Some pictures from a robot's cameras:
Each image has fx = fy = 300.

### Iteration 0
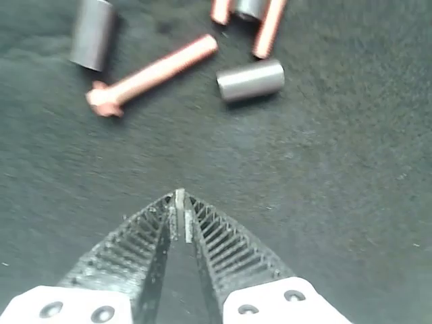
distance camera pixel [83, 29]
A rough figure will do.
6 inches.
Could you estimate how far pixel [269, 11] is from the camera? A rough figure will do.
7 inches.
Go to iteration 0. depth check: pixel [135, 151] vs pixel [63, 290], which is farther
Pixel [135, 151].

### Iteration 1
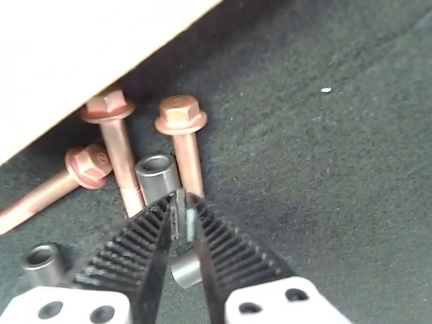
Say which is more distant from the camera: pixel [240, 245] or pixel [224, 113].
Pixel [224, 113].

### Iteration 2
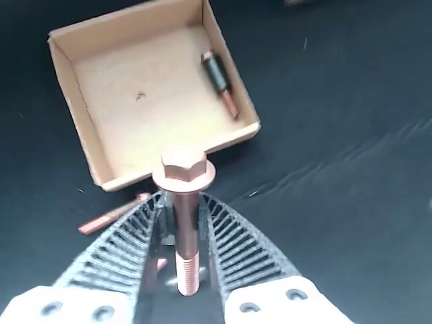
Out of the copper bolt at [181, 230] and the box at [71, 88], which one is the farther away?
The box.

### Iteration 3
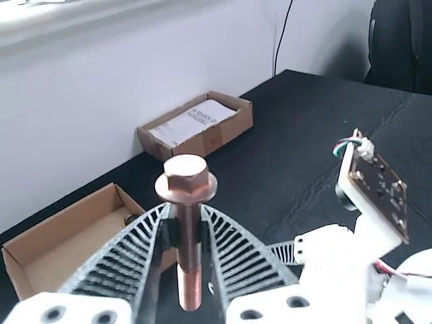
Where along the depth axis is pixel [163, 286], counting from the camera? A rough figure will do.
14 inches.
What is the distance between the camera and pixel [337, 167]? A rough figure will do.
19 inches.
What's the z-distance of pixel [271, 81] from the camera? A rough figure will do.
32 inches.
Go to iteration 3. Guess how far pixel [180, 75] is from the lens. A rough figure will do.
23 inches.
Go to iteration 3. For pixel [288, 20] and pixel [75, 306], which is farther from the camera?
Pixel [288, 20].
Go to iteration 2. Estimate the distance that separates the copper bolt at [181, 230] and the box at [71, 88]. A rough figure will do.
10 inches.
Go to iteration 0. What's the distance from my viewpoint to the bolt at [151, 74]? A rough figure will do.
7 inches.
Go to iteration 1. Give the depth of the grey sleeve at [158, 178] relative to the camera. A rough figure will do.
6 inches.
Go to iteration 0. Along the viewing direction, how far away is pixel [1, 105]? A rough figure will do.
7 inches.
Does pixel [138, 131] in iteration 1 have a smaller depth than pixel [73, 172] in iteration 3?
Yes.
